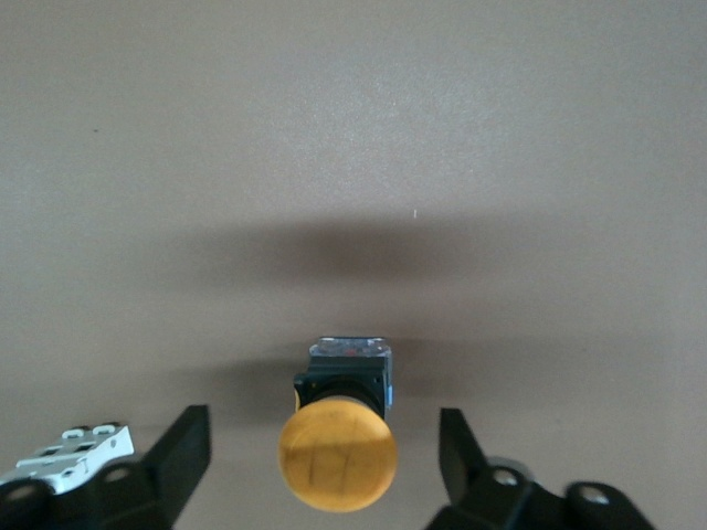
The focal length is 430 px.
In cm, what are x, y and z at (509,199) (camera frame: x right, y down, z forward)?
(7.0, -3.1, 19.4)

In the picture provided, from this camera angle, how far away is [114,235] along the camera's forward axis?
20.6 centimetres

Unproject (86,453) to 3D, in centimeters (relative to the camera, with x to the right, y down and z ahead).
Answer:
(-12.5, 8.7, 19.7)

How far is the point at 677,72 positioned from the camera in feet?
0.60

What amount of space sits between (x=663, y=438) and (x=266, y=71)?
0.849 ft

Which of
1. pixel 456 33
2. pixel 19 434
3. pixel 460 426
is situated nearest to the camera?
pixel 460 426

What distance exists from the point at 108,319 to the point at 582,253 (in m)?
0.23

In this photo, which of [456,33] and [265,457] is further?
[265,457]

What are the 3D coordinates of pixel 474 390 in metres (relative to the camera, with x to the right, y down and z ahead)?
(0.058, 0.061, 0.210)

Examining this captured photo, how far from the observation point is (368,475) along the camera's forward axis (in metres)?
0.14

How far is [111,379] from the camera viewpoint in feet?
0.72

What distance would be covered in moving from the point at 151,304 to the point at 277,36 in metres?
0.14

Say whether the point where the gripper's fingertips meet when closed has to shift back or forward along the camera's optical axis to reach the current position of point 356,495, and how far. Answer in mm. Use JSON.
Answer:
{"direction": "back", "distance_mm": 28}

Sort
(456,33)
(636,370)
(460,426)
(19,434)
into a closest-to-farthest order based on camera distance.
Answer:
(460,426)
(456,33)
(636,370)
(19,434)

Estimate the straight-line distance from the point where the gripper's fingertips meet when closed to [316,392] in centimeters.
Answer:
1.2

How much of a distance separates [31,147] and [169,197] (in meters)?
0.07

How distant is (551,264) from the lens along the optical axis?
19.8 centimetres

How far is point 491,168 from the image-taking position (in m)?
0.19

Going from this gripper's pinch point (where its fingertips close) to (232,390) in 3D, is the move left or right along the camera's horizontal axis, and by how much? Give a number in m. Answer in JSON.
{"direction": "left", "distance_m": 0.052}

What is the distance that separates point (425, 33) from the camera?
18.4 centimetres

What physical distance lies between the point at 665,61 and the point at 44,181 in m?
0.29

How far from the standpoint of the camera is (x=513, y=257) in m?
0.20

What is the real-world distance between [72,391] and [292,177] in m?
0.16

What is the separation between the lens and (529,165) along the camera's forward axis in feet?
0.63

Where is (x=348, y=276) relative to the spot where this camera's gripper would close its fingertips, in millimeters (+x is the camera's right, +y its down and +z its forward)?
(7, -55, 40)

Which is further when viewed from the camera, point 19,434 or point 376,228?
point 19,434

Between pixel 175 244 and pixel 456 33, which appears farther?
pixel 175 244
